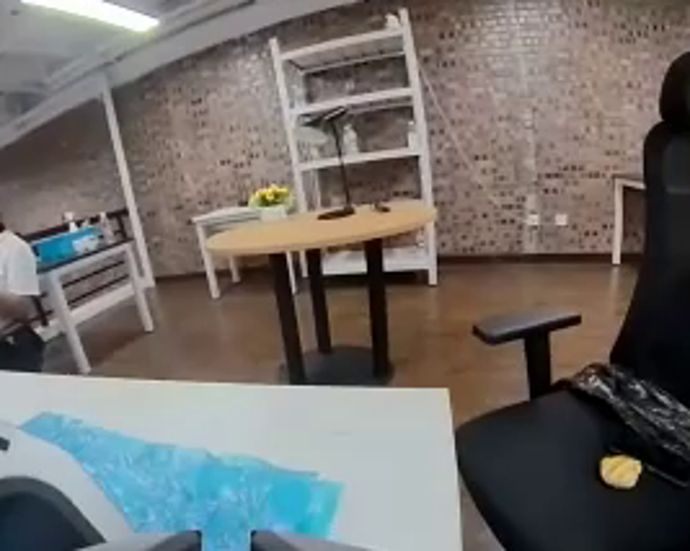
**Question:** Which is the more faraway one, the point at 50,381 or the point at 531,94?
**Answer:** point at 531,94

**Question:** For this photo, is the point at 246,477 or the point at 130,37 closer to the camera?
**Answer:** point at 246,477

**Question:** Give me the direct distance from the point at 228,218 to the point at 50,381. [m]
**Answer:** 2.92

**Question:** So how far away from us is the point at 133,120 in this picture? [m]
**Answer:** 3.77

**Question:** Estimate, in the real 3D scene, the distance from the point at 158,347 to the point at 246,477. [m]
**Answer:** 2.49

